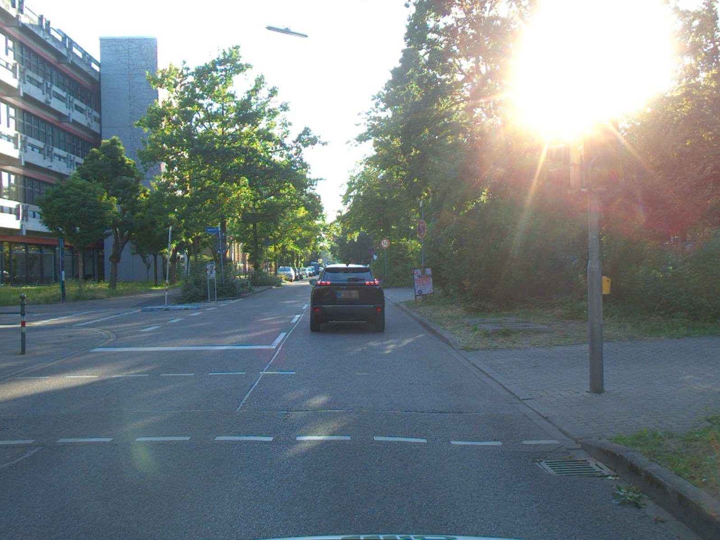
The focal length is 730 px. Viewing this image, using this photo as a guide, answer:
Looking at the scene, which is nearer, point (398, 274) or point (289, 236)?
point (398, 274)

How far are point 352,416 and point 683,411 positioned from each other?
337 cm

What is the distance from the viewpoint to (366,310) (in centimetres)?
1617

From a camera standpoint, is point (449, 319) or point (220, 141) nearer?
point (449, 319)

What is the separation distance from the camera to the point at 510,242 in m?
17.9

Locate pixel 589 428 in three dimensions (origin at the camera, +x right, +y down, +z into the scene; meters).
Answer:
(2.23, 1.47, 7.08)

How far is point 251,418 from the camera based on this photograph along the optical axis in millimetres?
7523

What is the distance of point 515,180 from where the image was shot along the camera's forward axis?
2065 centimetres

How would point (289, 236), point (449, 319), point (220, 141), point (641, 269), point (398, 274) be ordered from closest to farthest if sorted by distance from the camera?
1. point (641, 269)
2. point (449, 319)
3. point (220, 141)
4. point (398, 274)
5. point (289, 236)

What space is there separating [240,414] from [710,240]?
39.0ft

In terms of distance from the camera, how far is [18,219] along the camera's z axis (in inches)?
1790

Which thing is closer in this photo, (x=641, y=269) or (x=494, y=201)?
(x=641, y=269)

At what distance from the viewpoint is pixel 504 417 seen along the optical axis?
7698mm

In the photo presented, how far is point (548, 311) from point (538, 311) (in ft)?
0.85

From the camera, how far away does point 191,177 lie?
38.4 m

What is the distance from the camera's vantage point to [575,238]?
16.8 meters

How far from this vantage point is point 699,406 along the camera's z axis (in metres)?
7.56

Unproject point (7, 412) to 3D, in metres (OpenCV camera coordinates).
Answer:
(-3.91, 1.51, 8.06)

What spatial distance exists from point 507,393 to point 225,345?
22.6 ft

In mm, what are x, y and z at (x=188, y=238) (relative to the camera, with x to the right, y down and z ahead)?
(-12717, -2263, 53997)

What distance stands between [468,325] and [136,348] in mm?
7514

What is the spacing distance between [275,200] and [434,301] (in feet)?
97.1

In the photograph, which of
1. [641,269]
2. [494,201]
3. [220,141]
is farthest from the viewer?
[220,141]
